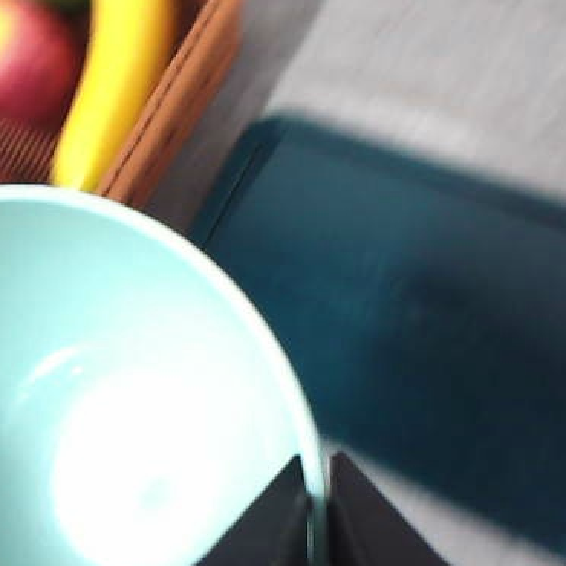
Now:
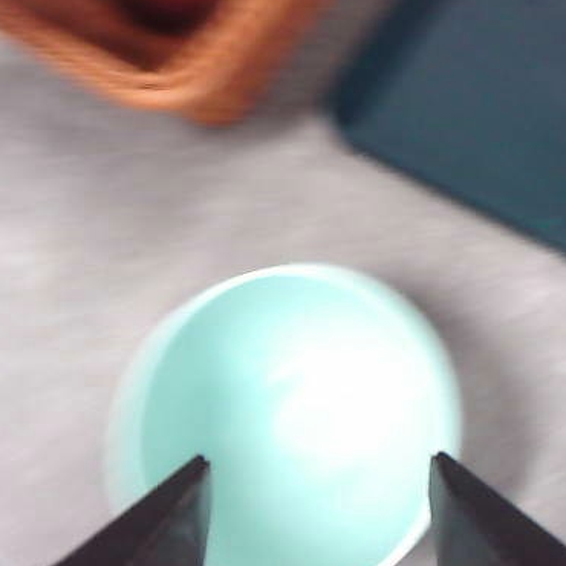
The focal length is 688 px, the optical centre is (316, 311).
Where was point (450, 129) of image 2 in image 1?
hidden
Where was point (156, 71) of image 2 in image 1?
out of view
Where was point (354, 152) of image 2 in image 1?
hidden
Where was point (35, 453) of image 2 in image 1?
out of view
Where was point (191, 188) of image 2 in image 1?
hidden
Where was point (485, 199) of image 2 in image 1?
hidden
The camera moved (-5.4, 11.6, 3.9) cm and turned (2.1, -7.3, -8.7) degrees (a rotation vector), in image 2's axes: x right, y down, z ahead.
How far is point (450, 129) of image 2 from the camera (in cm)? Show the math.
Match in image 1: hidden, so can't triangulate
Depth by eye ~ 32.0 cm
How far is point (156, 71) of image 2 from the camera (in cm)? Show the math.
Match in image 1: out of view, so can't triangulate
Depth by eye ~ 38.2 cm
